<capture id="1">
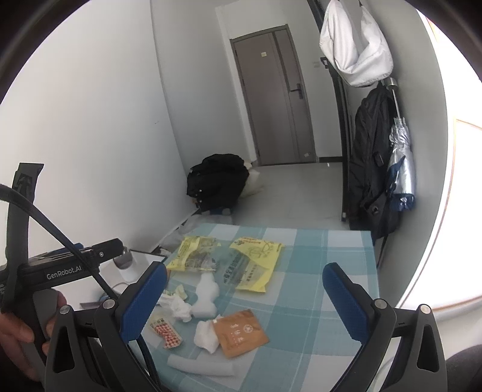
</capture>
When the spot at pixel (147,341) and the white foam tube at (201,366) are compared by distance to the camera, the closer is the white foam tube at (201,366).
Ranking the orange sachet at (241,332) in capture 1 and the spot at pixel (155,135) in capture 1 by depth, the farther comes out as the spot at pixel (155,135) in capture 1.
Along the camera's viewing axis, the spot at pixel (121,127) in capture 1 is 843 millimeters out.
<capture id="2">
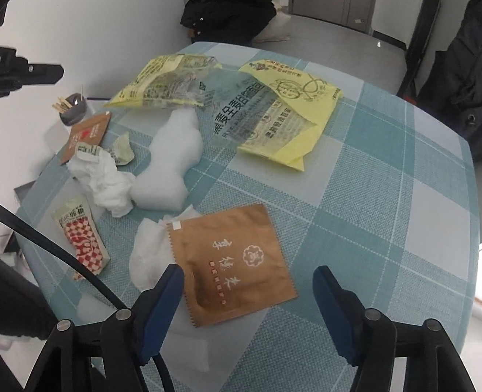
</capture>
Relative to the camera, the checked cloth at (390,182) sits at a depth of 153 millimeters.
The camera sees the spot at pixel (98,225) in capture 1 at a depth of 760 millimeters.
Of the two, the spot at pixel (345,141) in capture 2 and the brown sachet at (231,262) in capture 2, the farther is the spot at pixel (345,141) in capture 2.
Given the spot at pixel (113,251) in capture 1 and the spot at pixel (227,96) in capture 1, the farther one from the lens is the spot at pixel (227,96) in capture 1.
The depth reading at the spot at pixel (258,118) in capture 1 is 2339 millimeters.
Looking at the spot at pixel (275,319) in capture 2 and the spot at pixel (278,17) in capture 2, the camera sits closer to the spot at pixel (275,319) in capture 2.
